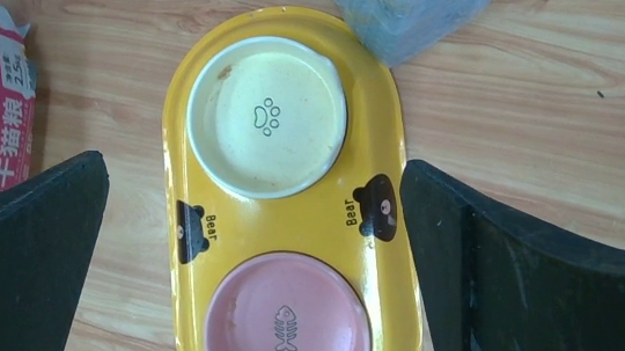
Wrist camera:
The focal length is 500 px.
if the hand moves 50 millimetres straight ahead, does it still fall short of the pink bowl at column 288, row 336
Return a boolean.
False
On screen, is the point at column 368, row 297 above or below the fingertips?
Below.
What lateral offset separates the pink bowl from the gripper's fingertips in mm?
Right: 20 millimetres.
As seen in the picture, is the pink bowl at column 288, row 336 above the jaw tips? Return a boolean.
False.
